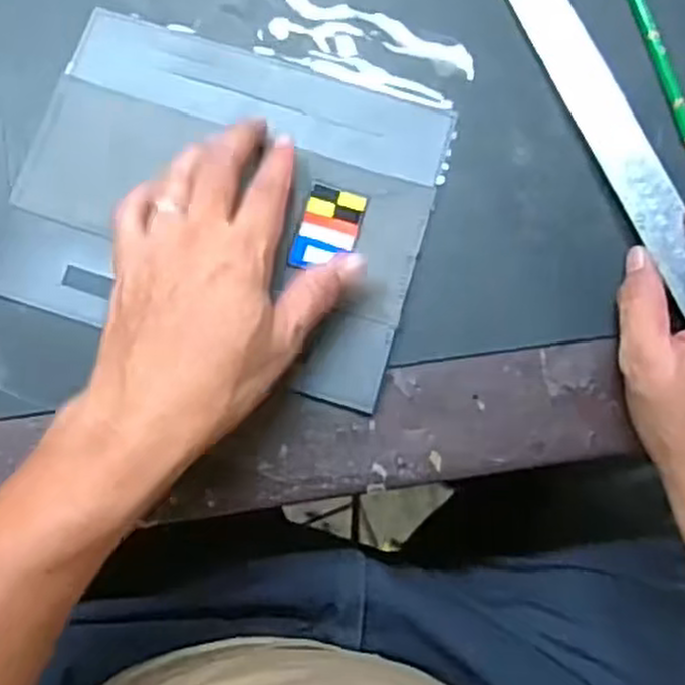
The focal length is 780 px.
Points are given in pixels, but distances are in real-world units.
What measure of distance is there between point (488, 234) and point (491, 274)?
23mm

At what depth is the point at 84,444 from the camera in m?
0.331

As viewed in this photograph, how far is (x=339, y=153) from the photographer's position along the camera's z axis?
1.404 ft

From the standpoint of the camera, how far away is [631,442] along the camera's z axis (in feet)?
1.408

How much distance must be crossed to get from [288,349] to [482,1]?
23.7 cm

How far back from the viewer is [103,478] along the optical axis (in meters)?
0.327

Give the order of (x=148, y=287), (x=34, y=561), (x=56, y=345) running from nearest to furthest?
(x=34, y=561) < (x=148, y=287) < (x=56, y=345)

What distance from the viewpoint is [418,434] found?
1.407 ft

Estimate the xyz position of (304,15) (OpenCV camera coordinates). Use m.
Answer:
(-0.023, -0.193, 0.442)

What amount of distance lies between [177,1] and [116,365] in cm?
22.8

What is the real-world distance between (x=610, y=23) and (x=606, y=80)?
0.131ft

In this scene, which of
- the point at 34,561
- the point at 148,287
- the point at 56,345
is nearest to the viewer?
the point at 34,561

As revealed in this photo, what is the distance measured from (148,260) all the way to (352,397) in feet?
0.427

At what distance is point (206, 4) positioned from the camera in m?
0.438

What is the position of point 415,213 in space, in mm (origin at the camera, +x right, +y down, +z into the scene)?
(39, -73, 430)

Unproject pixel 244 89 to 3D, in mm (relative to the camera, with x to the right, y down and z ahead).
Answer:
(-56, -145, 430)

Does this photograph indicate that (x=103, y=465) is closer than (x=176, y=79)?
Yes

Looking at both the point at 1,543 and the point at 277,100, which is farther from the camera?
the point at 277,100

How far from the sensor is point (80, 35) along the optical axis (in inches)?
16.85

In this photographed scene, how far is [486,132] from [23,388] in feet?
0.949

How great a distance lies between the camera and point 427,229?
43.1 centimetres

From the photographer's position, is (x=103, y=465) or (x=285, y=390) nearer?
(x=103, y=465)

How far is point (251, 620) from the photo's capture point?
0.489 meters
